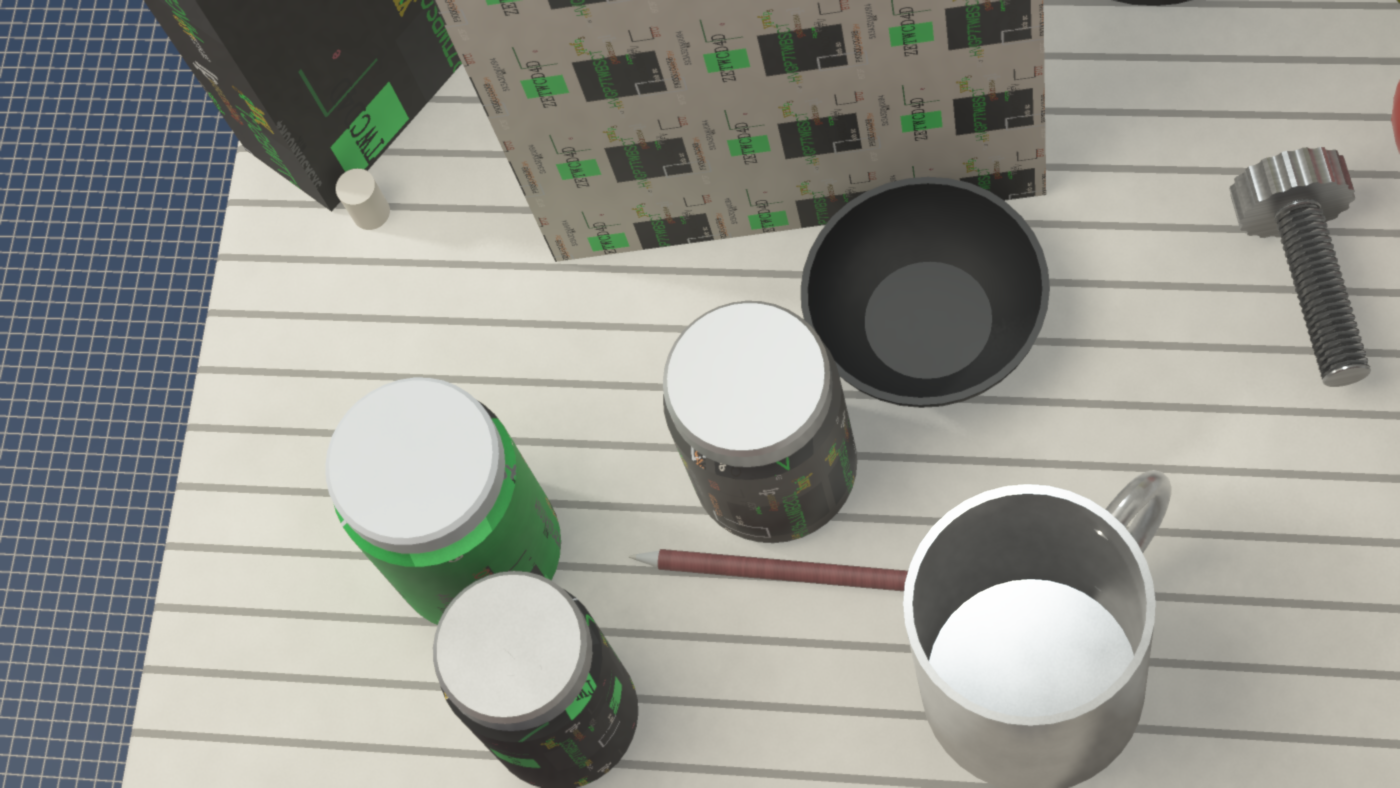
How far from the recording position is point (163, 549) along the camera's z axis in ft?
6.45

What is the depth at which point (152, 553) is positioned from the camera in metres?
1.97

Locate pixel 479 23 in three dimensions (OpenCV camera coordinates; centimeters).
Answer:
(-7.9, -13.3, 86.5)

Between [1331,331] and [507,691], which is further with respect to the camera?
[1331,331]

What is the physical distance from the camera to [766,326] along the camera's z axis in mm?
915

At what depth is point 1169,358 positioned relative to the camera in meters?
1.00

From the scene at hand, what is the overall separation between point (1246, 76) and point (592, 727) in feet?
1.32

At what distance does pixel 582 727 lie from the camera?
2.951 feet

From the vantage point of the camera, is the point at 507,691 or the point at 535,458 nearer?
the point at 507,691

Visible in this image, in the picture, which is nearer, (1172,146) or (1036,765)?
(1036,765)

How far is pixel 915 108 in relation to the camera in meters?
0.95

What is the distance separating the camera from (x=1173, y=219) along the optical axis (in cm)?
102.1

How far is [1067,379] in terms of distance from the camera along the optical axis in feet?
3.28

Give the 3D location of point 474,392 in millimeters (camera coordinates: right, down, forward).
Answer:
(-97, -1, 1036)

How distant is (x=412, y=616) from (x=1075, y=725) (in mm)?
296

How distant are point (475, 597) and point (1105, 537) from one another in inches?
9.09

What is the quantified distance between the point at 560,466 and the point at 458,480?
0.410ft
